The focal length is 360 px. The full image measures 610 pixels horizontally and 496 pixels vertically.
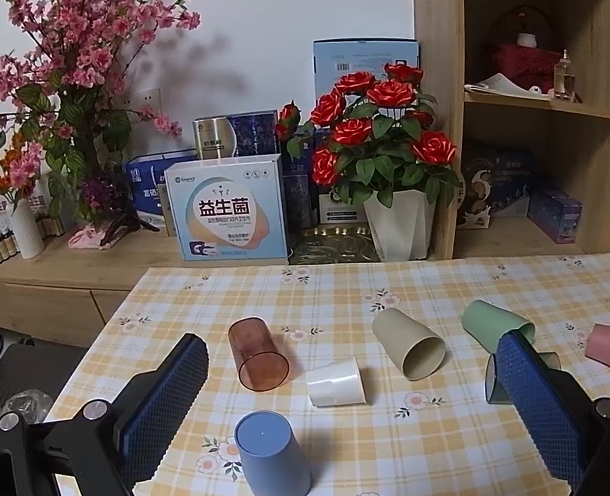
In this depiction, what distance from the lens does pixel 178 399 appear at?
95mm

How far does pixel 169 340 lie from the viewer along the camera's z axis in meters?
0.58

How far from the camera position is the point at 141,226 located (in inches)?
43.45

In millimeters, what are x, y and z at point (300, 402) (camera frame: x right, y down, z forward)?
(-10, 205, 448)

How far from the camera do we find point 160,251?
960 millimetres

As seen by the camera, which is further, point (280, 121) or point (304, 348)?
point (280, 121)

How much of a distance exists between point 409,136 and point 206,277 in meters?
0.51

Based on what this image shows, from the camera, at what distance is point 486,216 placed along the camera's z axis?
2.922 ft

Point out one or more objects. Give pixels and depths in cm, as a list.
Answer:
- small white cup [335, 382]: 41.2 cm
- solid blue cup [272, 459]: 27.8 cm
- beige cup [409, 343]: 43.6 cm
- translucent brown cup [258, 354]: 44.3 cm

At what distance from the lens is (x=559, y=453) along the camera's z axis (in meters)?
0.06

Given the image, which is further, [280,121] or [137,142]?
[137,142]

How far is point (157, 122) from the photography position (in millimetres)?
910

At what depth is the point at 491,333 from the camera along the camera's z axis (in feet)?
1.49

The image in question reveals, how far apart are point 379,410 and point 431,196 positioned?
384 millimetres

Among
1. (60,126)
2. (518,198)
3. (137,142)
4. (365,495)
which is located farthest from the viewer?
(137,142)

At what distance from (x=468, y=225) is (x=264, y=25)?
80.8 centimetres

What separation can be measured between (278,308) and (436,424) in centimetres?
34.5

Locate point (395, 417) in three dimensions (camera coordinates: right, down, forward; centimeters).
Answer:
(10.8, 21.6, 40.7)
